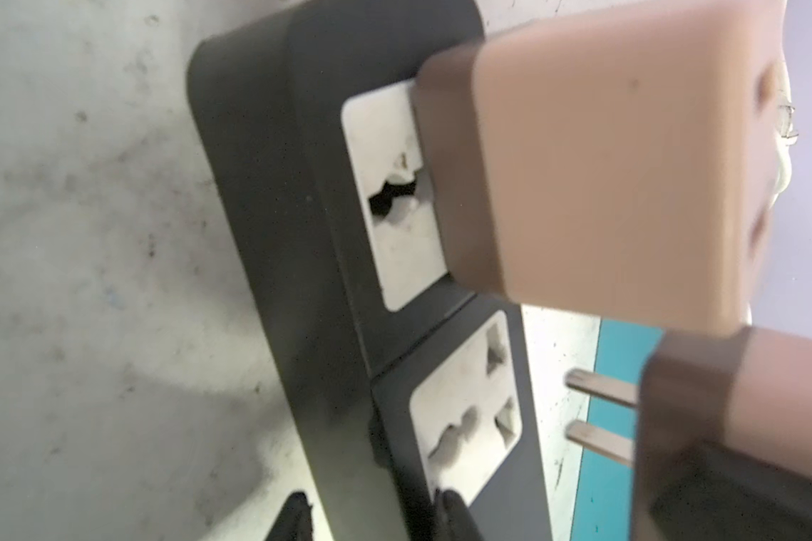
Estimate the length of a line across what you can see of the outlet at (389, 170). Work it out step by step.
Physical size ≈ 3.4 cm
Opposite edges: (375, 90), (412, 298)
Size in the image = √((412 − 375)² + (298 − 90)²) = 211 px
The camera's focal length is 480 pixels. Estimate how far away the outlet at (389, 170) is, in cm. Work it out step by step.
Distance from the camera = focal length × physical size / size in the image = 480 × 3.4 / 211 = 7.7 cm
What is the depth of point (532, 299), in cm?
8.0
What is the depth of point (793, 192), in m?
0.517
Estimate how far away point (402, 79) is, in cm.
8.0
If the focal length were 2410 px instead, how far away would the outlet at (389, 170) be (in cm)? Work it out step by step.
Distance from the camera = focal length × physical size / size in the image = 2410 × 3.4 / 211 = 38.8 cm
